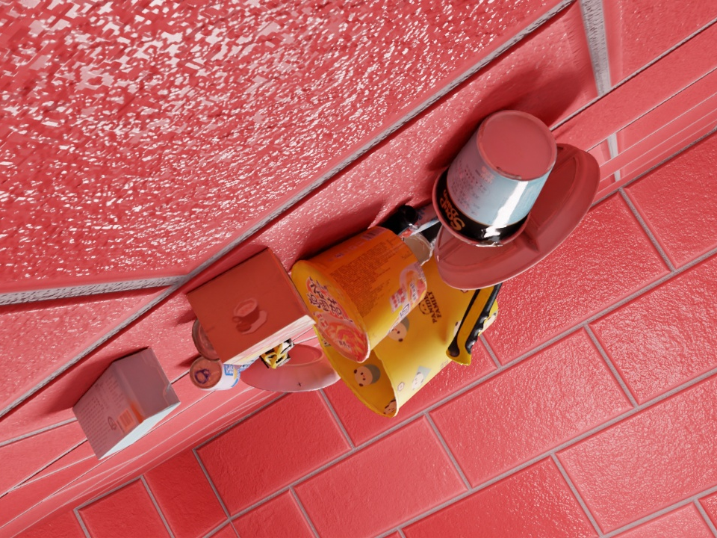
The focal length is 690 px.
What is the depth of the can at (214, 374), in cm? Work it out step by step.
Opposite edges: (189, 370), (238, 380)
Actual size ≈ 7.8 cm
Size in pixels = sqrt((238 - 189)^2 + (380 - 370)^2) = 50 px
Distance = focal length * actual size / size in pixels = 690 * 7.8 / 50 = 107.6 cm
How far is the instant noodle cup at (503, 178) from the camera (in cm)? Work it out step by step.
Opposite edges: (530, 114), (460, 238)
Actual size ≈ 14.4 cm
Size in pixels = sqrt((530 - 460)^2 + (238 - 114)^2) = 142 px
Distance = focal length * actual size / size in pixels = 690 * 14.4 / 142 = 70.0 cm
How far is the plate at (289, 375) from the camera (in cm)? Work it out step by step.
Opposite edges: (246, 384), (324, 354)
Actual size ≈ 15.4 cm
Size in pixels = sqrt((324 - 246)^2 + (384 - 354)^2) = 84 px
Distance = focal length * actual size / size in pixels = 690 * 15.4 / 84 = 126.5 cm
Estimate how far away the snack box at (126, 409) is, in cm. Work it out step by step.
Opposite edges: (80, 425), (168, 378)
Actual size ≈ 11.8 cm
Size in pixels = sqrt((168 - 80)^2 + (425 - 378)^2) = 100 px
Distance = focal length * actual size / size in pixels = 690 * 11.8 / 100 = 81.4 cm
